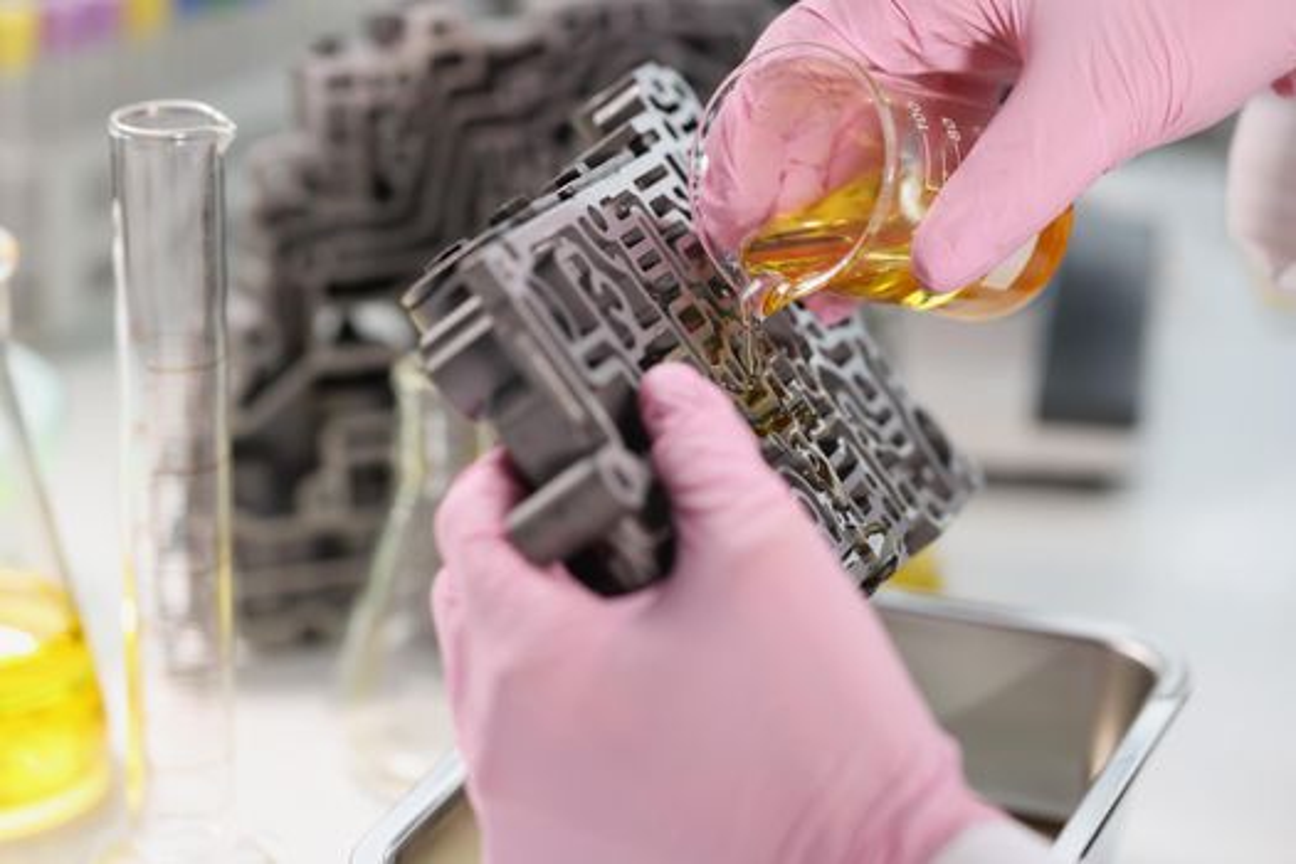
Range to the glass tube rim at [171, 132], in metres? 0.854 metres.
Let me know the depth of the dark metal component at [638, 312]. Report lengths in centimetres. 78.5 centimetres.
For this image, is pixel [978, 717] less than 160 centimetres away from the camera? Yes.
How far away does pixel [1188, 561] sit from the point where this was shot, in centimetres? 124.2 centimetres.
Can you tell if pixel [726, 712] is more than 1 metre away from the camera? No.
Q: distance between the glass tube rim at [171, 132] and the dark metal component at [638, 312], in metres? 0.150 metres.
